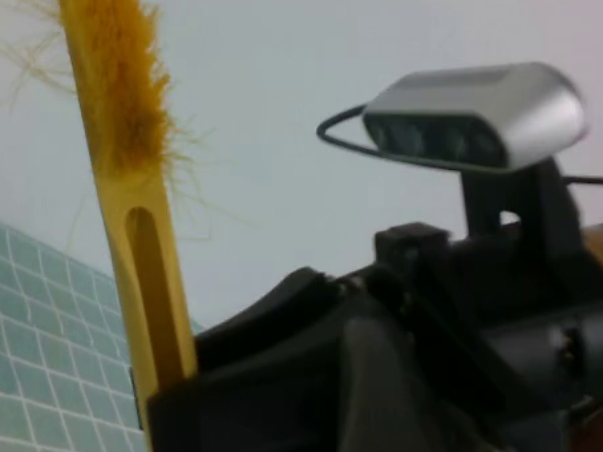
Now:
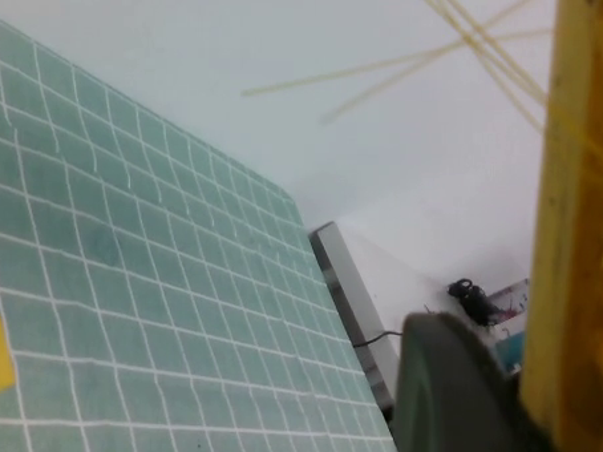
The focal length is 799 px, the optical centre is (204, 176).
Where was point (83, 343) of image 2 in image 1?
out of view
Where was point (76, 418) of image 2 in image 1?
out of view
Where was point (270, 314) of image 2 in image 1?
hidden
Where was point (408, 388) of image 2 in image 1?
on the gripper
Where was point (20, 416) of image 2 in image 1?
out of view
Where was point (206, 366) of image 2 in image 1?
out of view
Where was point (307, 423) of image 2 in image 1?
out of view
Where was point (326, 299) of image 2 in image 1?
hidden
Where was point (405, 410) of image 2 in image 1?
on the gripper
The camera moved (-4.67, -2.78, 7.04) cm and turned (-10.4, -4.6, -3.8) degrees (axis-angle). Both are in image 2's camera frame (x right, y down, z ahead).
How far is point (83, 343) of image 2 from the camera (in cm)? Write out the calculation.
Same point in image 1: out of view, so can't triangulate
Estimated depth: about 60.3 cm
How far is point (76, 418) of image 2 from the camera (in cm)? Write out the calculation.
Same point in image 1: out of view, so can't triangulate
Estimated depth: about 55.0 cm
